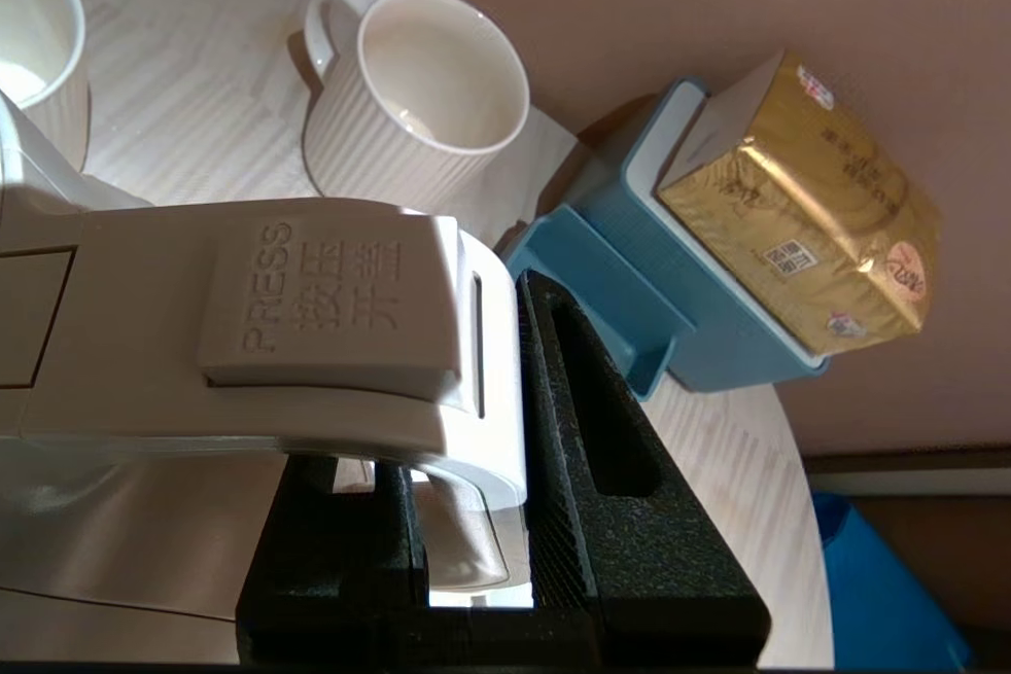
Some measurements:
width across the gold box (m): 0.098
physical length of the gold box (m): 0.162
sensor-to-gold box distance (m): 0.320
